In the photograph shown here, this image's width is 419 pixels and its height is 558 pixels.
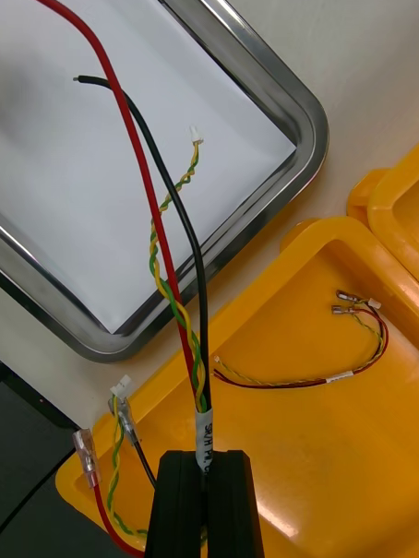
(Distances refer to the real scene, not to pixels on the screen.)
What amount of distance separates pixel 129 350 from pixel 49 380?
11.0cm

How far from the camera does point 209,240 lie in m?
0.288

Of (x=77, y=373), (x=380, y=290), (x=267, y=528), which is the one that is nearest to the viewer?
(x=380, y=290)

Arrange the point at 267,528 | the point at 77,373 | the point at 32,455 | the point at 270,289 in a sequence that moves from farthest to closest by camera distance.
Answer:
1. the point at 32,455
2. the point at 267,528
3. the point at 77,373
4. the point at 270,289

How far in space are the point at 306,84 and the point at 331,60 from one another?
0.075 feet

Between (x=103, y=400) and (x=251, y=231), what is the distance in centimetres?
21.3

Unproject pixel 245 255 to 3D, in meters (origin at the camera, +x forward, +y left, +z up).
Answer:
(0.300, -0.030, 0.020)

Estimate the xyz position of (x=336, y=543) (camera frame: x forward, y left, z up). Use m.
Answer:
(0.363, -0.129, -0.269)

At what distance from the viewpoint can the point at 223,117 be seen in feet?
0.888

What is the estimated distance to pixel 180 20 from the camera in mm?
256

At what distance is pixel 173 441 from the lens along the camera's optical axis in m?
0.344

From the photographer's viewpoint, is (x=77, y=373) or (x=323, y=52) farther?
(x=77, y=373)

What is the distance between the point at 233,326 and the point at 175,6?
22.3 centimetres

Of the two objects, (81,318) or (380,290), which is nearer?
(380,290)

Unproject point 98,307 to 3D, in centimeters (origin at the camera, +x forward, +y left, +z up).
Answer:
(31.2, 9.6, -2.5)

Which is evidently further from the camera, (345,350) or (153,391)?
(345,350)

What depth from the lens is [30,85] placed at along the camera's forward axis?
27.3 cm

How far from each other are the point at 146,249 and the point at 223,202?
7.3 centimetres

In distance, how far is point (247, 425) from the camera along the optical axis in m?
0.334

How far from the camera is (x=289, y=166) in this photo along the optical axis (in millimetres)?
268

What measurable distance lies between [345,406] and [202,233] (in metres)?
0.200

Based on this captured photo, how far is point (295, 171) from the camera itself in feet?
0.836

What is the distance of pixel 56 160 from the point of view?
0.285m
